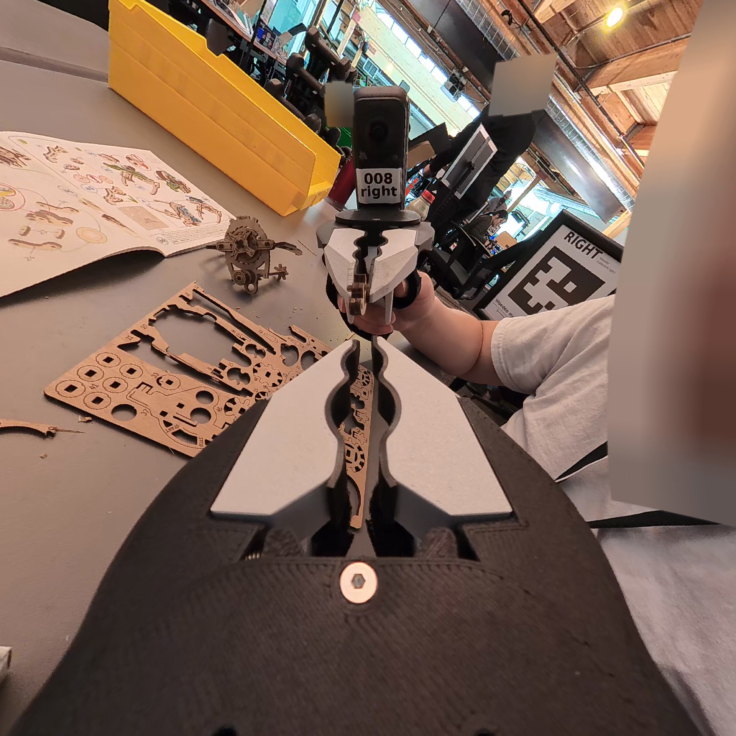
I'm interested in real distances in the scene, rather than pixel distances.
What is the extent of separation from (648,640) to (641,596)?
0.086 ft

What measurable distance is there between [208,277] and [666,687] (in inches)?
12.60

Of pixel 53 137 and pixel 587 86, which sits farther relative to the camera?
pixel 587 86

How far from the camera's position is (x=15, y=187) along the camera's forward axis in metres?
0.190

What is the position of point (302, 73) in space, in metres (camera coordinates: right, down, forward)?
(-0.194, -0.874, 0.917)

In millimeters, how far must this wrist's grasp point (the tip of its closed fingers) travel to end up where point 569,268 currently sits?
777

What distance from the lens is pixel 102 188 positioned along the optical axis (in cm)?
26.2

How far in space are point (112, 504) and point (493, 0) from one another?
659.6 centimetres

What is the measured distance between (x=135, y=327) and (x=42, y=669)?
159 mm

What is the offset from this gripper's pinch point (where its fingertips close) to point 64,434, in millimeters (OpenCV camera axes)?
(-136, 44, -14)

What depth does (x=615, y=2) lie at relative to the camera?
3.533 metres

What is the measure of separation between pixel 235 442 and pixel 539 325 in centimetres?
39.8

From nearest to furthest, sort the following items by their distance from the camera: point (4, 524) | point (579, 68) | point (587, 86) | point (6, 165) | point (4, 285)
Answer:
point (4, 524)
point (4, 285)
point (6, 165)
point (587, 86)
point (579, 68)

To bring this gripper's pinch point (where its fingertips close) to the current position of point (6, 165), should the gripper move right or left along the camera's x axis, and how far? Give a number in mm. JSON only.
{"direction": "left", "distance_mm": 229}

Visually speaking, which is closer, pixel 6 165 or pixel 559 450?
pixel 6 165

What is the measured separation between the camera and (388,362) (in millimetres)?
113

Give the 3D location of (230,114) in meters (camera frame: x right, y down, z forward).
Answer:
(-0.182, -0.334, 0.407)

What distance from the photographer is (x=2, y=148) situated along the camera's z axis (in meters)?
0.205

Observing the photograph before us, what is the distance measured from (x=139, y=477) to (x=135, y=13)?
0.537 meters

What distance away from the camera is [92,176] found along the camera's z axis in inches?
10.39

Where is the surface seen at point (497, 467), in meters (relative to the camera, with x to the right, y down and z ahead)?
(0.031, 0.024, 0.074)

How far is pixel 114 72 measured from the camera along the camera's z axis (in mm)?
398

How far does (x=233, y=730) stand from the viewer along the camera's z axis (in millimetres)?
37

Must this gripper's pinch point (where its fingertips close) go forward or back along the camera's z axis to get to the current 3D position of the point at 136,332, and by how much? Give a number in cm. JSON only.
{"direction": "forward", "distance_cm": 4.0}

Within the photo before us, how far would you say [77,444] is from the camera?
0.456 feet

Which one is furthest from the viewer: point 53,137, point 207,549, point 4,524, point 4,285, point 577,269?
point 577,269
